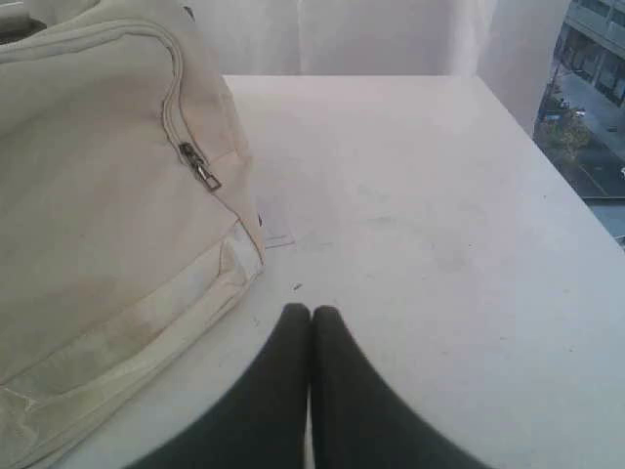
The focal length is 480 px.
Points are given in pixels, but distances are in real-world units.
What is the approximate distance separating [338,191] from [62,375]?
283mm

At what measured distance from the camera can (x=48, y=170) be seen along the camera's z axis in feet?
0.84

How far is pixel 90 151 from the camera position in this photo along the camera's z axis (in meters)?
0.28

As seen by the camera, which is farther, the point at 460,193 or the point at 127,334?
the point at 460,193

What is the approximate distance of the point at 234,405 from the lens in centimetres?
7.3

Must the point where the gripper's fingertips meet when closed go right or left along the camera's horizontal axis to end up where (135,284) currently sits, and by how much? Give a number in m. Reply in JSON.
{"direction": "left", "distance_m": 0.105}

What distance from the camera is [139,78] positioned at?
28.3 centimetres

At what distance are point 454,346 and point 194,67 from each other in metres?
0.26

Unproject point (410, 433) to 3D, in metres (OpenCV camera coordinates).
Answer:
(0.014, 0.031, 0.068)

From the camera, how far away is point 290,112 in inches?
24.22

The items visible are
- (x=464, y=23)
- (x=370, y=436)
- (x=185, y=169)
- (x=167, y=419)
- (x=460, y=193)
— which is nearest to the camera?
(x=370, y=436)

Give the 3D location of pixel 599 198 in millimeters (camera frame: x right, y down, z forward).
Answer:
(1042, -58, 1760)

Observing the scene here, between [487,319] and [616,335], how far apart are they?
0.275 feet

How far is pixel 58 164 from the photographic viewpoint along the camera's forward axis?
0.26 metres

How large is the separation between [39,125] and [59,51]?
0.126 ft

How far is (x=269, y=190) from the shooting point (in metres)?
0.47

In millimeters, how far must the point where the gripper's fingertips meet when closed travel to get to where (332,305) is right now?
231

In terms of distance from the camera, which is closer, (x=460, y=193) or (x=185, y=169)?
(x=185, y=169)

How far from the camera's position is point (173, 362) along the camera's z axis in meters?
0.31

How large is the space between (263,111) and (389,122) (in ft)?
0.52

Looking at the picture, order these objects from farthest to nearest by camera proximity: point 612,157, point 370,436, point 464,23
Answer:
point 612,157
point 464,23
point 370,436

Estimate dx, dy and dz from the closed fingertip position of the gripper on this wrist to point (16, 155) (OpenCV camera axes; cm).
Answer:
(-14.5, -6.1, 11.9)

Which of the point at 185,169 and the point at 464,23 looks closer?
the point at 185,169

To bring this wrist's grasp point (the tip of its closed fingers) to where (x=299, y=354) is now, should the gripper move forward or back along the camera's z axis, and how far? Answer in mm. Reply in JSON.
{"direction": "back", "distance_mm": 29}

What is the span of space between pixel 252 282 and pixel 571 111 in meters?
2.46

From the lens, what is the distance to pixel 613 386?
0.30 metres

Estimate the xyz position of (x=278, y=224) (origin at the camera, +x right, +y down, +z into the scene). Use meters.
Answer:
(-0.029, 0.008, 0.425)
